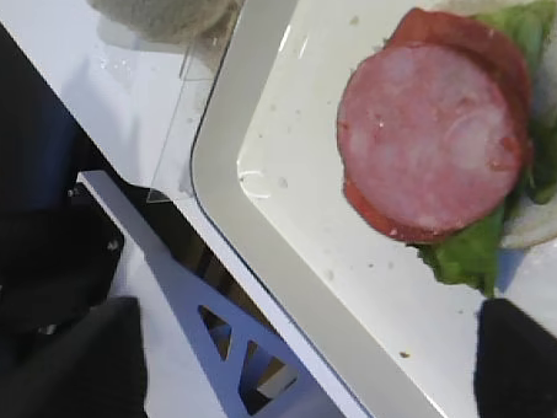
Q: the depth at pixel (208, 210) (meters)?
A: About 0.318 m.
Q: In this photo, does pixel (237, 20) lie less than 0.4 m from the point the shot was taken from? Return a boolean.
A: True
Q: Estimate how far from the lens pixel (339, 204) is. [meters]
A: About 0.279 m.
Q: From the camera, how far is pixel (501, 379) (meters)?
A: About 0.105 m.
Q: depth of pixel (317, 322)
[meters]
A: About 0.278 m.
